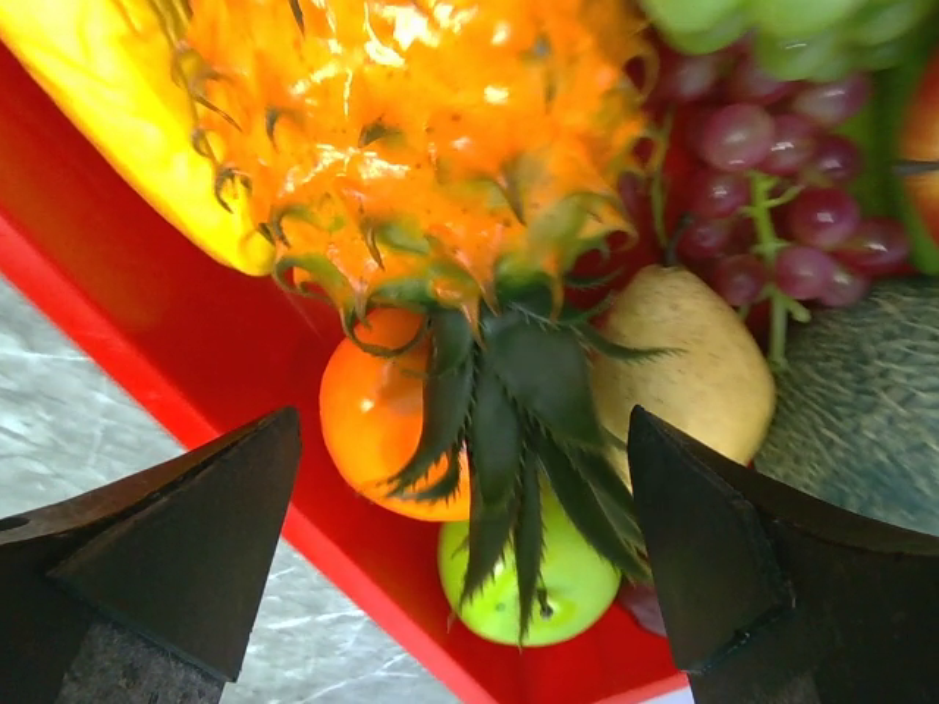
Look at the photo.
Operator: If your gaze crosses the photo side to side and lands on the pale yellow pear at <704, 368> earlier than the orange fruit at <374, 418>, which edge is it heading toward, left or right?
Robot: left
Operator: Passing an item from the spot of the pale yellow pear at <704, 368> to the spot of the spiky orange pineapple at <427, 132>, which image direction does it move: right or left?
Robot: left
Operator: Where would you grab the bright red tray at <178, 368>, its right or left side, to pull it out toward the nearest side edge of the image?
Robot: left
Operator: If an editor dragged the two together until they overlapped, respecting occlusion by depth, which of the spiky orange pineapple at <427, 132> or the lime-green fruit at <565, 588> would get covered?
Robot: the lime-green fruit
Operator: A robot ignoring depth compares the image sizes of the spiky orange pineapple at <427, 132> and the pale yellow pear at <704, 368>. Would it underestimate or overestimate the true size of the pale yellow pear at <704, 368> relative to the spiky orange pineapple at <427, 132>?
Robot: underestimate
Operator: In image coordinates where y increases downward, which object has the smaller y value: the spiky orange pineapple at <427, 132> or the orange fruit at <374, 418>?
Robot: the spiky orange pineapple
